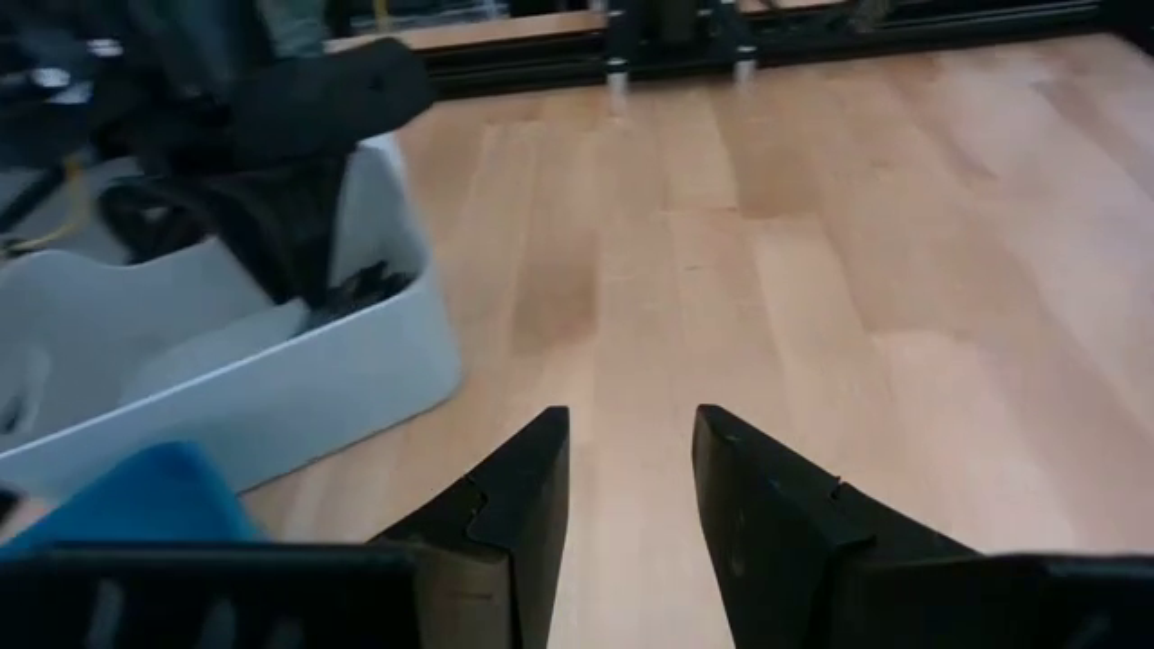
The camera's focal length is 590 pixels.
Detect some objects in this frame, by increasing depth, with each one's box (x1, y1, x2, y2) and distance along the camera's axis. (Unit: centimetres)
1. blue plastic object: [0, 442, 263, 555]; 22.6 cm
2. white plastic bin: [0, 135, 462, 498]; 31.3 cm
3. black metal rail: [420, 0, 1154, 99]; 50.0 cm

